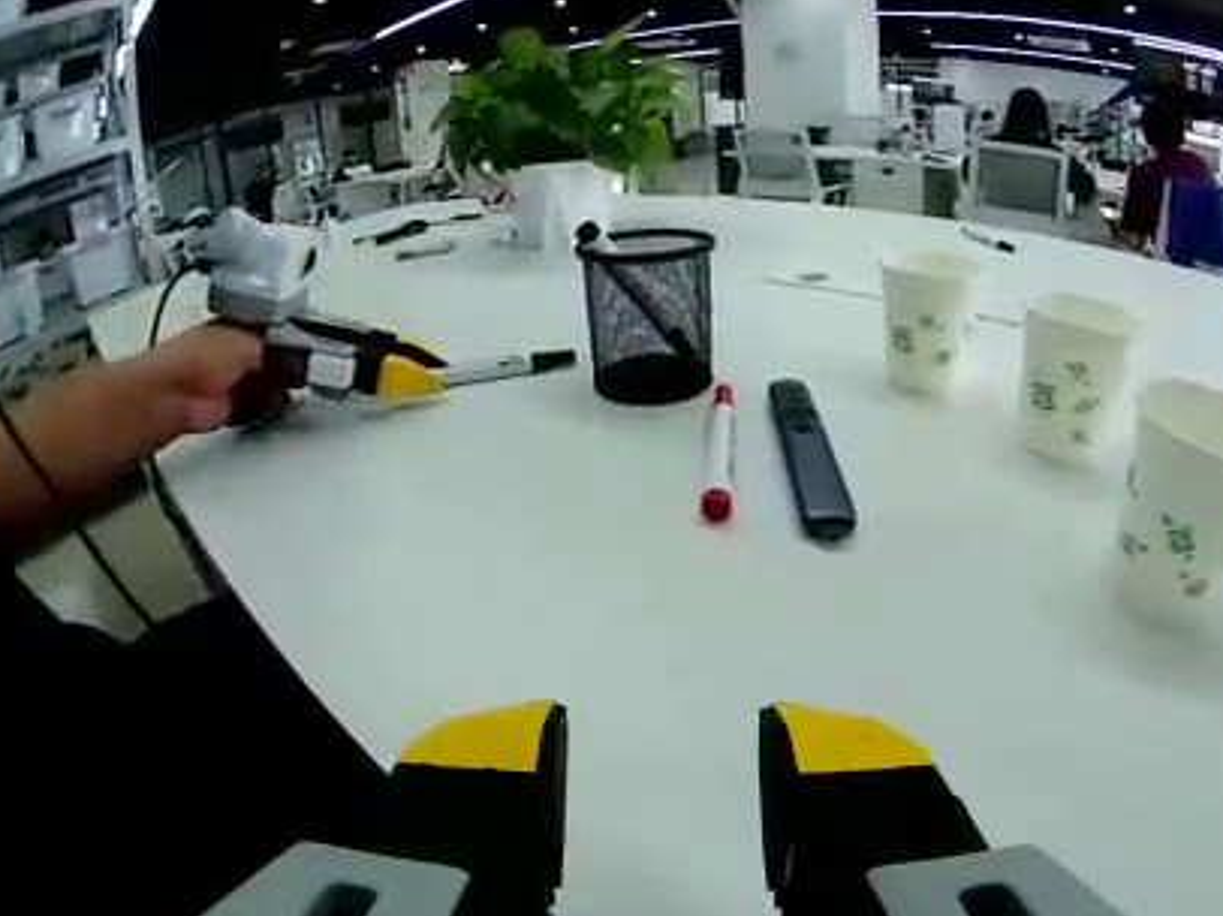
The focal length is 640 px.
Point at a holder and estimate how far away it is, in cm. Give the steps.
Position in the image: (652, 314)
Edge pixels: (587, 312), (713, 315)
Size in pixels = √((713 − 587)² + (315 − 312)²) = 126 px
True size ≈ 7.9 cm
Depth = focal length × true size ÷ size in pixels = 640 × 7.9 ÷ 126 = 40.1 cm
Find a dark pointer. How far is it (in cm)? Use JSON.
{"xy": [811, 456], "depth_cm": 30.7}
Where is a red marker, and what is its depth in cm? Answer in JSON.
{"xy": [715, 453], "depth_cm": 32.3}
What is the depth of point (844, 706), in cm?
18.5
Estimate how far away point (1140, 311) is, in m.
0.548
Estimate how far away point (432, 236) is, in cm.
116.7
